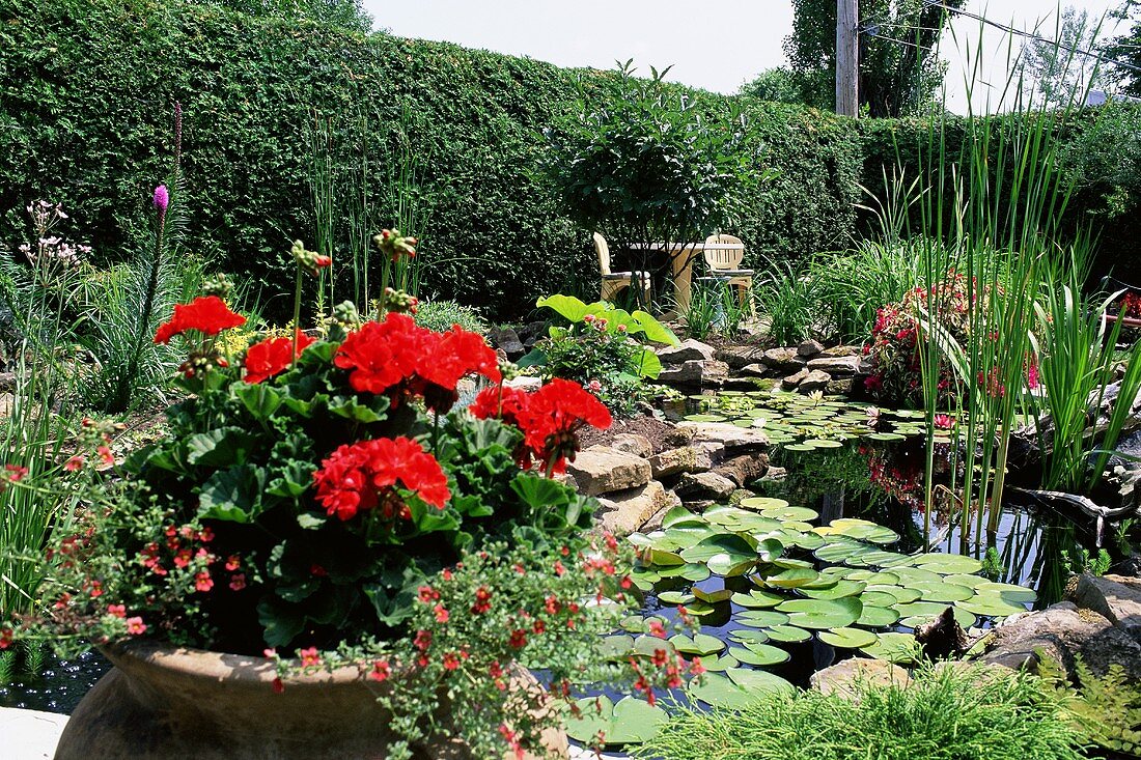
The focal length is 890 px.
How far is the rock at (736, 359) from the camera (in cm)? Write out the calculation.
Endpoints: (715, 357), (763, 352)
Actual size ≈ 34.5 cm
Size in the image = √((763 − 715)² + (357 − 352)²) = 48 px
Depth = focal length × actual size / size in the image = 890 × 34.5 / 48 = 639.7 cm
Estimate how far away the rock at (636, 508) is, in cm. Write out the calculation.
Endpoints: (598, 522), (675, 495)
Actual size ≈ 29.4 cm
Size in the image = √((675 − 598)² + (522 − 495)²) = 82 px
Depth = focal length × actual size / size in the image = 890 × 29.4 / 82 = 319.1 cm
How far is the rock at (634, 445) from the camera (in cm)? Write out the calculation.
Endpoints: (613, 439), (653, 451)
Actual size ≈ 17.4 cm
Size in the image = √((653 − 613)² + (451 − 439)²) = 42 px
Depth = focal length × actual size / size in the image = 890 × 17.4 / 42 = 368.7 cm
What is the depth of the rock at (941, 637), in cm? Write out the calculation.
Endpoints: (921, 651), (962, 628)
Actual size ≈ 11.4 cm
Size in the image = √((962 − 921)² + (651 − 628)²) = 47 px
Depth = focal length × actual size / size in the image = 890 × 11.4 / 47 = 215.9 cm
